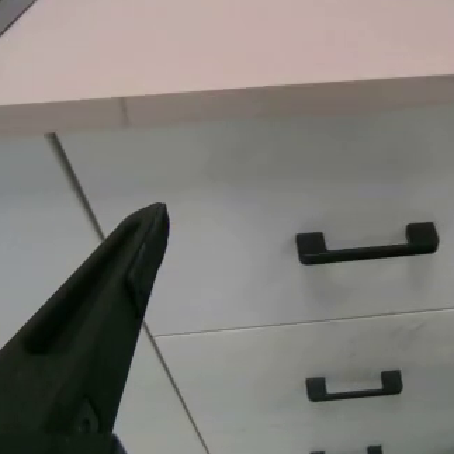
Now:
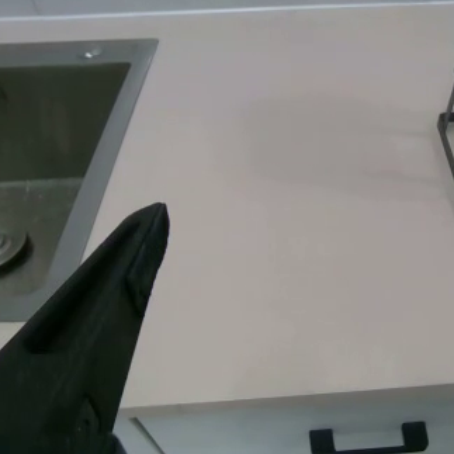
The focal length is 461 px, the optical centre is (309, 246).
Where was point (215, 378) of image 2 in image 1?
[165, 52]
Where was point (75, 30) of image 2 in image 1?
out of view
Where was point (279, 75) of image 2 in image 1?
out of view
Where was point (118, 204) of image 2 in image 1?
out of view
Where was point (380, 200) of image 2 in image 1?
out of view
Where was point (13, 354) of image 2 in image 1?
on the gripper
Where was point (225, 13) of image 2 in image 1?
out of view
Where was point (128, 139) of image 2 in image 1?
out of view
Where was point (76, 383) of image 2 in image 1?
on the gripper
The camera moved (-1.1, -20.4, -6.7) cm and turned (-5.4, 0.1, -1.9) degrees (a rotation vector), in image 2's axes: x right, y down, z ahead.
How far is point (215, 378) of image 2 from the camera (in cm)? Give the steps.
In image 1: (165, 52)
Lens distortion: small
With the camera's turn undone = (165, 52) rotated by (5.4, -0.1, 1.9) degrees = (165, -7)
Disparity in y = -7 - 378 = -385 px
Pixels from centre = -7 - 246 = -253 px
Depth = (focal length * move down - pixels from centre * move ahead) / disparity = (461 * (-20.4) - (-253) * (-6.7)) / (-385) = (-9404.4 - 1695.1) / (-385) = -11099.5 / (-385) = 28.8 cm
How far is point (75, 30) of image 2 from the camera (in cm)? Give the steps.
In image 1: out of view, so can't triangulate
Depth by eye: about 62.1 cm
